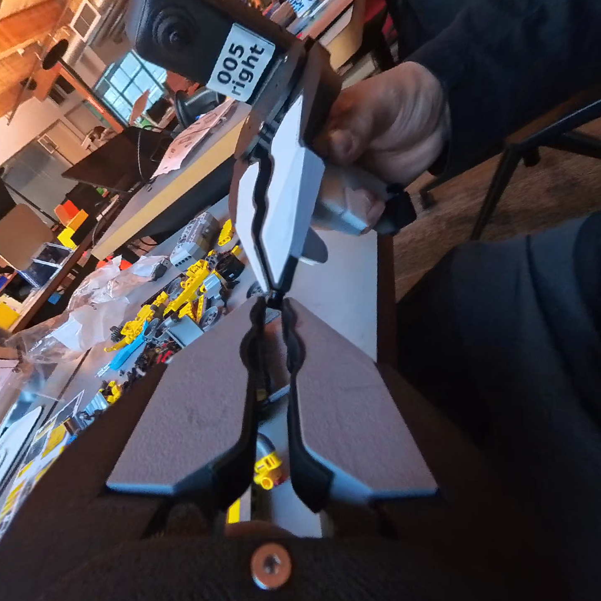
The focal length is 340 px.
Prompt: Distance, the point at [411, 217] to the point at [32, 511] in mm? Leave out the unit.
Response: 256

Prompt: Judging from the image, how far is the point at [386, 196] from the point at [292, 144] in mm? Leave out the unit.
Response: 101

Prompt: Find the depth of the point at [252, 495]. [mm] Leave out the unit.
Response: 178

